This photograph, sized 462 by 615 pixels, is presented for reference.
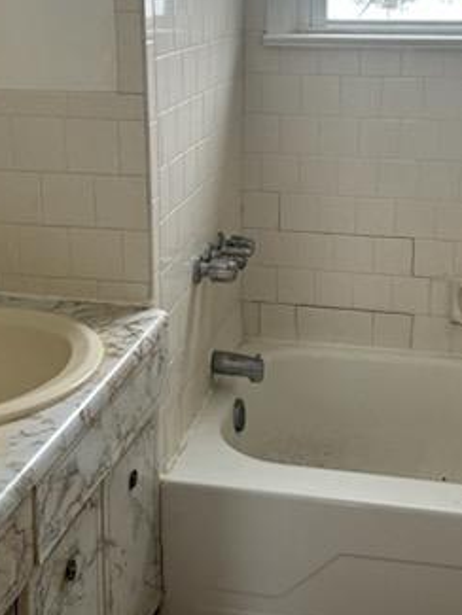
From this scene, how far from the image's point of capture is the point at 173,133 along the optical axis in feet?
6.27

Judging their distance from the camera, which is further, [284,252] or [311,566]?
[284,252]

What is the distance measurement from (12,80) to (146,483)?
2.88 ft

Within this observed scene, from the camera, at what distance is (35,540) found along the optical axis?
1.38m

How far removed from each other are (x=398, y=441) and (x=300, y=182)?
31.4 inches

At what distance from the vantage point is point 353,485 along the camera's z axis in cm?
201

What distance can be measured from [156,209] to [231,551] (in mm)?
789

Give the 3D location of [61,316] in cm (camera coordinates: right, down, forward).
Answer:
(-33, 2, 181)

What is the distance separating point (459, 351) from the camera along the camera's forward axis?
2598 mm

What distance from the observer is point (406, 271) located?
8.41 feet

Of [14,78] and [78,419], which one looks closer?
[78,419]

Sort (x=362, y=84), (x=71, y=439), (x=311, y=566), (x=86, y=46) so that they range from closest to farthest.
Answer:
(x=71, y=439), (x=86, y=46), (x=311, y=566), (x=362, y=84)

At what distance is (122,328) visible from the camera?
70.3 inches

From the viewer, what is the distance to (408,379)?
2595 mm

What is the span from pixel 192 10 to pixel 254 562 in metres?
1.24

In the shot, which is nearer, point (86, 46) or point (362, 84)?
point (86, 46)

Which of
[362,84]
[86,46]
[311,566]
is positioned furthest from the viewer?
[362,84]

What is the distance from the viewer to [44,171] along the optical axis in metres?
1.83

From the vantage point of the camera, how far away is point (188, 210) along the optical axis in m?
2.08

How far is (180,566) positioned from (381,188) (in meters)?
1.13

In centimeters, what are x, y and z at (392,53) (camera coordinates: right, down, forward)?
(44, -69, 236)

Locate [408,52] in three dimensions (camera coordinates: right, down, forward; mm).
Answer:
(477, -688, 2349)

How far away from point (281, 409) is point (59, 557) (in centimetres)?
118
